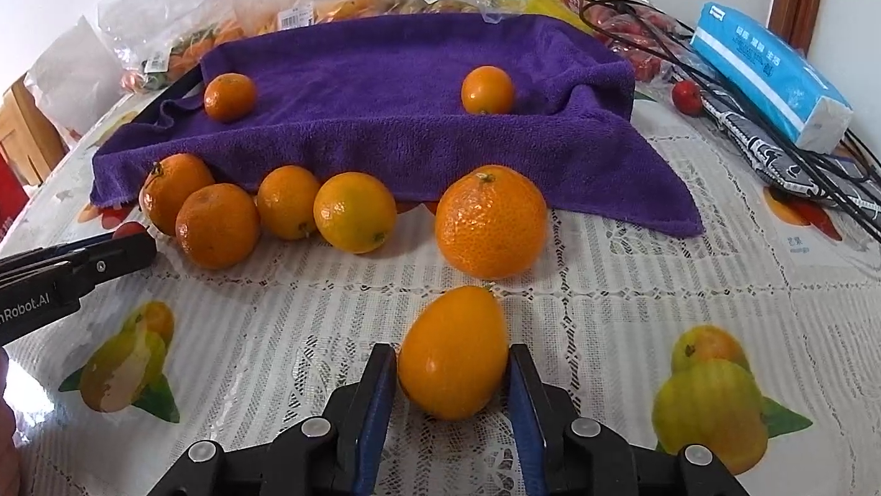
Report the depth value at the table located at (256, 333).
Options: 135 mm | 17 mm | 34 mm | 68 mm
135 mm
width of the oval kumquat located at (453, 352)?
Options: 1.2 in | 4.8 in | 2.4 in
1.2 in
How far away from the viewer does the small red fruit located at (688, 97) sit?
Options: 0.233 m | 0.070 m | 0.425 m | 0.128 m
0.233 m
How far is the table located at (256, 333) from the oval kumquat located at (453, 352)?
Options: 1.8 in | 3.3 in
3.3 in
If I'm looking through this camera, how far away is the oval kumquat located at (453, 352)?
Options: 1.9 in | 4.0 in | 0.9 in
4.0 in
